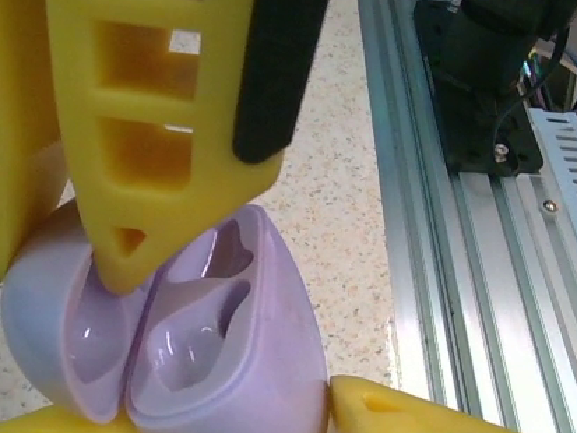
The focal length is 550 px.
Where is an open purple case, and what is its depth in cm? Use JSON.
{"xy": [243, 415], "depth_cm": 6.6}
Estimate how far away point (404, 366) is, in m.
0.30
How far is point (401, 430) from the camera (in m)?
0.07
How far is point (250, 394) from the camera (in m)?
0.07
